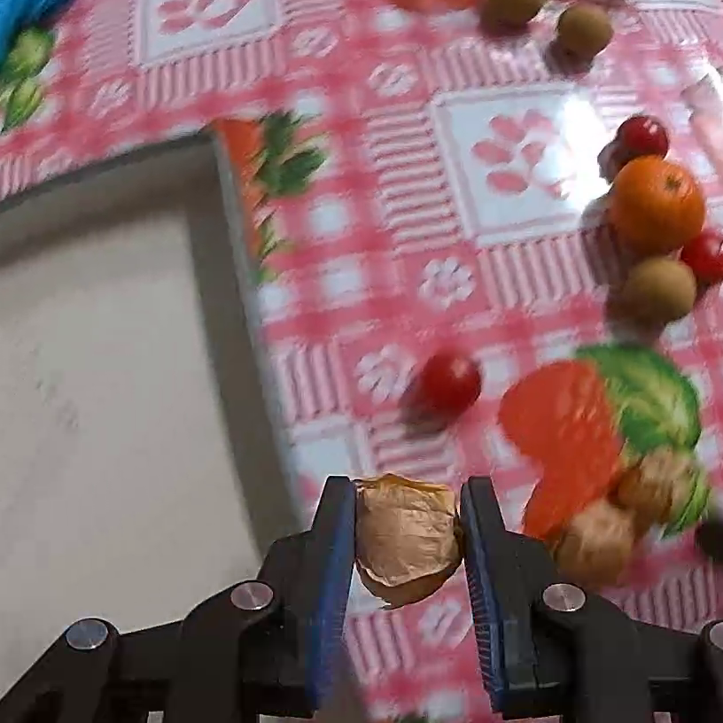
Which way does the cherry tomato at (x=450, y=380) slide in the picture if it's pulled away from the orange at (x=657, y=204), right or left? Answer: left
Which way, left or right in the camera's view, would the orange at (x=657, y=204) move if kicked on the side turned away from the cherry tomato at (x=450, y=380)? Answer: left
